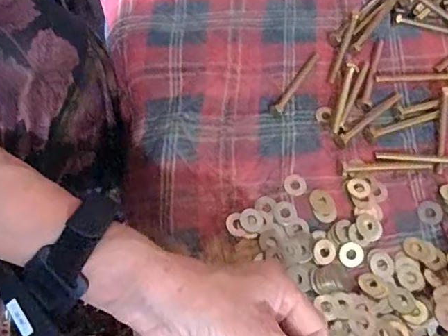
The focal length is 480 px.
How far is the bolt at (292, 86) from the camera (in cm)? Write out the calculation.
Edge pixels: (316, 52), (275, 111)
True size ≈ 6.9 cm
Apparent size = √((316 − 275)² + (111 − 52)²) = 72 px
Distance = focal length × true size / apparent size = 480 × 6.9 / 72 = 46.0 cm
